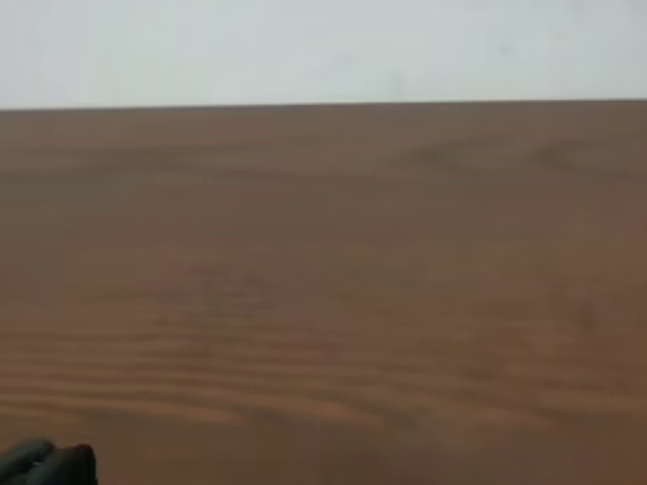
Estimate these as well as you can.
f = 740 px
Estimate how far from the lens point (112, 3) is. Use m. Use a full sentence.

Measured from the camera, point (112, 3) is 0.599 m away.

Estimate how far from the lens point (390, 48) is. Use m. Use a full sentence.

Measured from the camera, point (390, 48) is 0.578 m away.

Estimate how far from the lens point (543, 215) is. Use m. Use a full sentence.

Measured from the camera, point (543, 215) is 0.440 m away.

